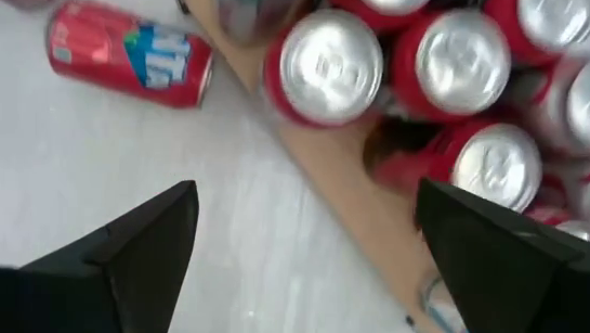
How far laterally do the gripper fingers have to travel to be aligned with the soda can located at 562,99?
Right 166 mm.
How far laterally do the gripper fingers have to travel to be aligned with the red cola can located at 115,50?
Left 128 mm.
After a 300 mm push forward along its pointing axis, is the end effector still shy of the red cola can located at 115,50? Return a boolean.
False
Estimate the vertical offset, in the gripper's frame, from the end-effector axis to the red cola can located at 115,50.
Up 29 mm.
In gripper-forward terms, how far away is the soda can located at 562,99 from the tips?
Roughly 112 mm.
